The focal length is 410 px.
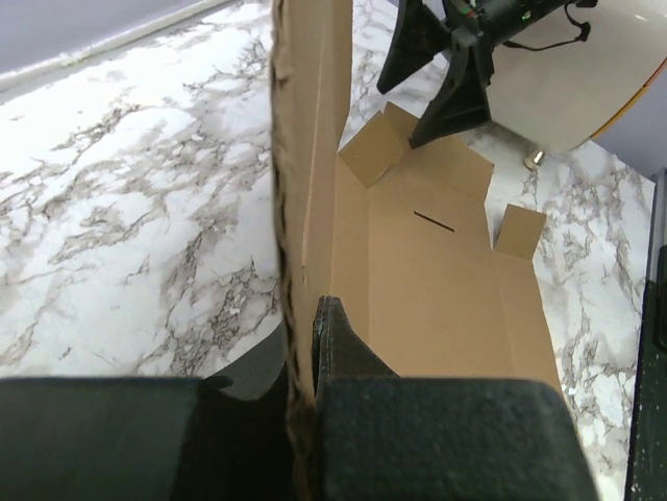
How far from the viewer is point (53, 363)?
0.295m

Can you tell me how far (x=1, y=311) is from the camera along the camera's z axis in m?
0.301

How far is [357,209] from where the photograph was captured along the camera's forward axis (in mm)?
395

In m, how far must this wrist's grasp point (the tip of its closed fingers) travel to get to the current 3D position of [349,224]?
0.231

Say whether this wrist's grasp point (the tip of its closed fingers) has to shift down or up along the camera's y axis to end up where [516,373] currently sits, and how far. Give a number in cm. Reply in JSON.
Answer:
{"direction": "down", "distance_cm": 8.8}

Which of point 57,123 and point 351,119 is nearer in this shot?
point 57,123

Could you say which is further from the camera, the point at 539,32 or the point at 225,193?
the point at 539,32

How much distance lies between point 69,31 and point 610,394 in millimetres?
717

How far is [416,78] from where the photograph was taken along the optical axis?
25.12 inches

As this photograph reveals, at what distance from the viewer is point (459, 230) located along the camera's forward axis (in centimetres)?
45.9

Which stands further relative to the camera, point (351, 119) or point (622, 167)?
point (622, 167)

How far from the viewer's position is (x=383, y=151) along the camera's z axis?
0.408 m

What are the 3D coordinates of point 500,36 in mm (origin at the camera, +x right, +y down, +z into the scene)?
(146, -196, 360)

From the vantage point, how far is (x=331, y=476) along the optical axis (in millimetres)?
29

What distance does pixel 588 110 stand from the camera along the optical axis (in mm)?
489

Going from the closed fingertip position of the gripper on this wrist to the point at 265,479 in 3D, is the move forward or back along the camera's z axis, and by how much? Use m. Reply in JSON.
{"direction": "back", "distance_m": 0.092}

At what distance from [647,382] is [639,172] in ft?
1.531

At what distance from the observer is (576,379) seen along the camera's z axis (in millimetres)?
439

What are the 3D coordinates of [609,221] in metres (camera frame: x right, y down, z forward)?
(0.409, -0.051, 0.608)

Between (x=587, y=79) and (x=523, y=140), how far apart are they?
17.9 cm

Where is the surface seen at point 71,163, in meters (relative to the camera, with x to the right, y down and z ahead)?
(-0.250, -0.087, 0.381)

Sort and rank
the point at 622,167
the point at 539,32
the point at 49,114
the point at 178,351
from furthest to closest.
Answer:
1. the point at 622,167
2. the point at 539,32
3. the point at 49,114
4. the point at 178,351

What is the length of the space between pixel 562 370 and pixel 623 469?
10.4 centimetres

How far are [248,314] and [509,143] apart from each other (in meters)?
0.489

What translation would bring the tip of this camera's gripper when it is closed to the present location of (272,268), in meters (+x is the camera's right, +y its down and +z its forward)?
(-0.055, -0.006, 0.242)

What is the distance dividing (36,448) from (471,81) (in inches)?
15.55

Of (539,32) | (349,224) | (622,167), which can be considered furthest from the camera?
(622,167)
